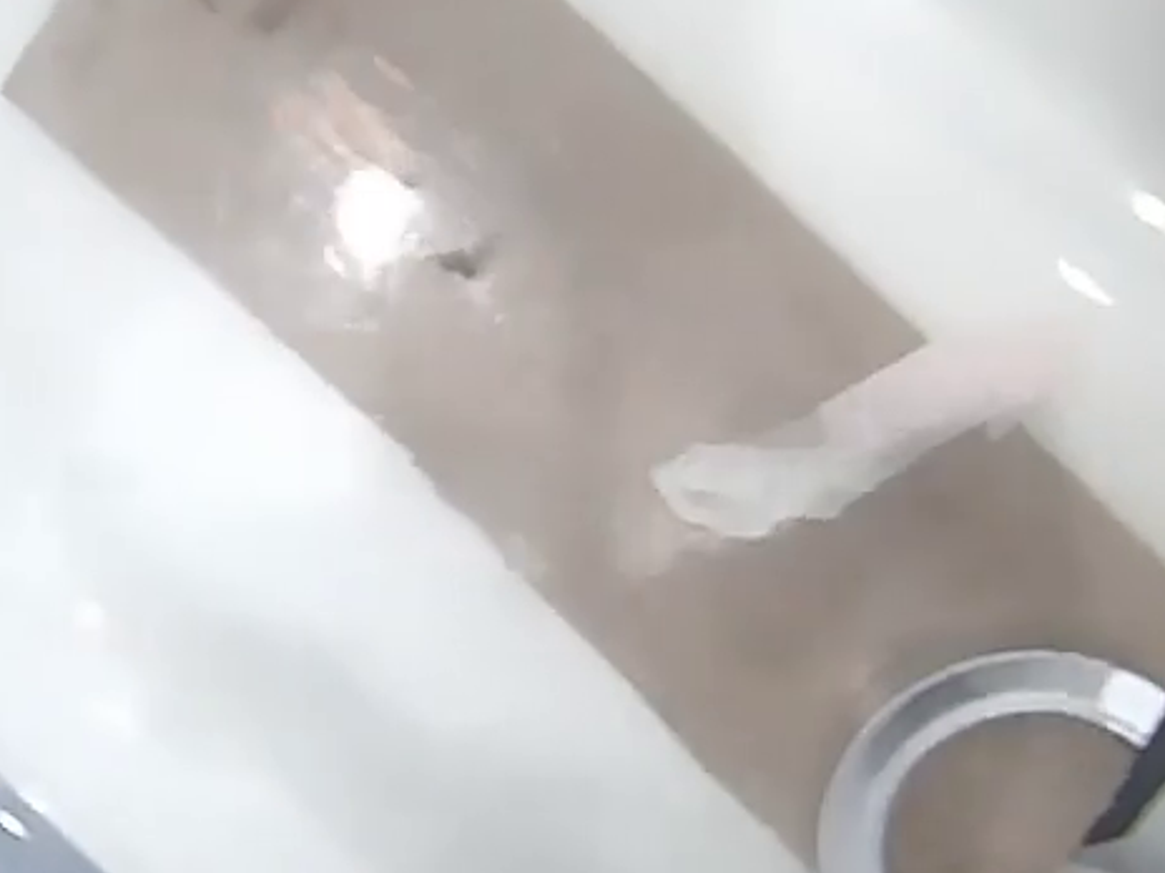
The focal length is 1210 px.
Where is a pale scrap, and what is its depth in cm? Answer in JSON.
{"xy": [844, 452], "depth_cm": 15.5}
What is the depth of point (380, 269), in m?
0.162
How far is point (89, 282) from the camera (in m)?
0.170
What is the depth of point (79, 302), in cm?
17.1
